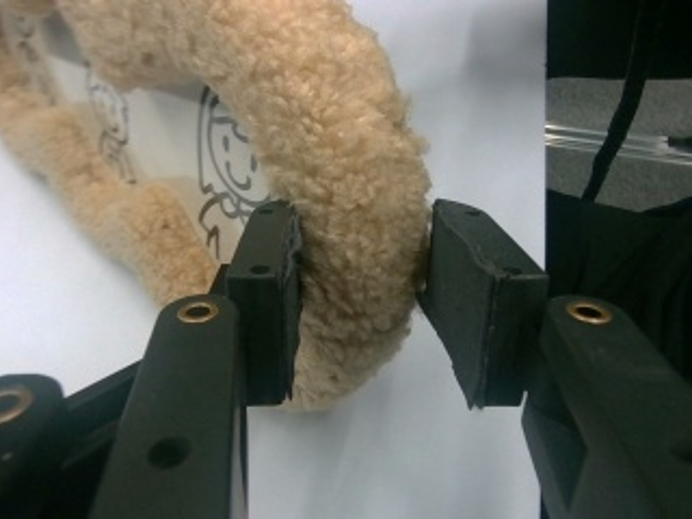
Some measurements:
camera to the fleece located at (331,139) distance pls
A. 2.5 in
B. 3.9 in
B.

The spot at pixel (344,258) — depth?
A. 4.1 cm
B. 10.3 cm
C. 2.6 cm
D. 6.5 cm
B.

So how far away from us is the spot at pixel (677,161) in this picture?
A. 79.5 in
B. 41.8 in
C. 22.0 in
B.

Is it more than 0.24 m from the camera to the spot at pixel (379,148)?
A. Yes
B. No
B.

